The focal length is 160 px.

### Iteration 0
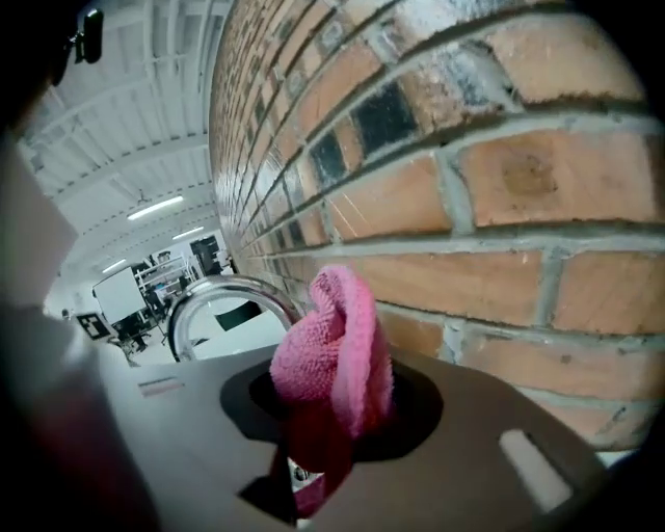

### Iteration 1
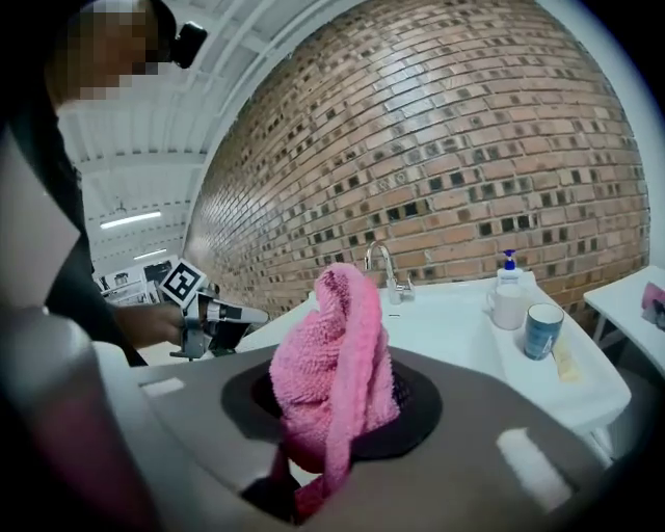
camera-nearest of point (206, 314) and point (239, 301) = point (206, 314)
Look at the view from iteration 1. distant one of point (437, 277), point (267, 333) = point (267, 333)
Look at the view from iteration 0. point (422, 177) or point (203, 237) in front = point (422, 177)
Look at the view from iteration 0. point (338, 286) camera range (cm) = 8
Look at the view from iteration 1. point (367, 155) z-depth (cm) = 54
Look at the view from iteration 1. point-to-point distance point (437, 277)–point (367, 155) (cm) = 55
